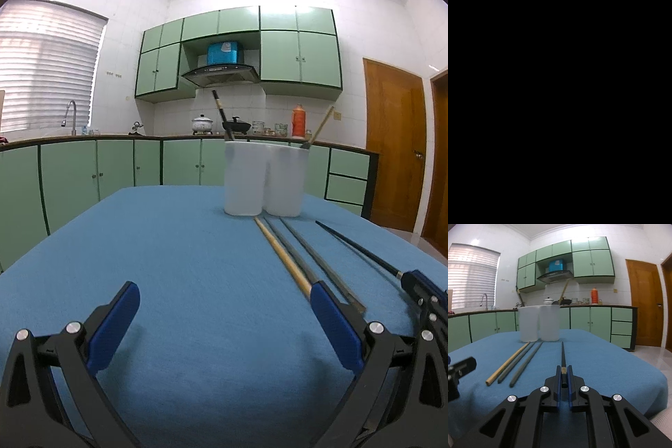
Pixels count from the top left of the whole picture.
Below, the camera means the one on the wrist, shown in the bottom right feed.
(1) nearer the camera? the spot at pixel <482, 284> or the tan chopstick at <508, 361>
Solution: The tan chopstick at <508, 361>
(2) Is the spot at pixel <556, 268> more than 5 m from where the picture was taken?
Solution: No
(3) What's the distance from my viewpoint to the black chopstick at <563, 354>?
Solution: 0.20 m
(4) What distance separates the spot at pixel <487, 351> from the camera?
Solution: 0.25 m
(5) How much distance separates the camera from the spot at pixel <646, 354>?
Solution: 1.38 m
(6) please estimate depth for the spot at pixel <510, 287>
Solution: 2.29 m
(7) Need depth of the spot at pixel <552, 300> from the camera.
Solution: 2.28 m
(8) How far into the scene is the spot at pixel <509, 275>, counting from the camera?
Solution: 2.18 m
